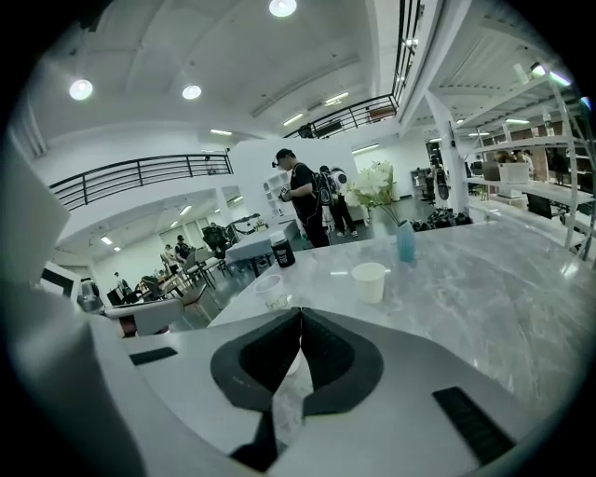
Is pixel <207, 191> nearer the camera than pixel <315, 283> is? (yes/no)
No.
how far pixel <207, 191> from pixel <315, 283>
4.79 m.
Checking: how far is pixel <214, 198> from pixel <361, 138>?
5.34 m.
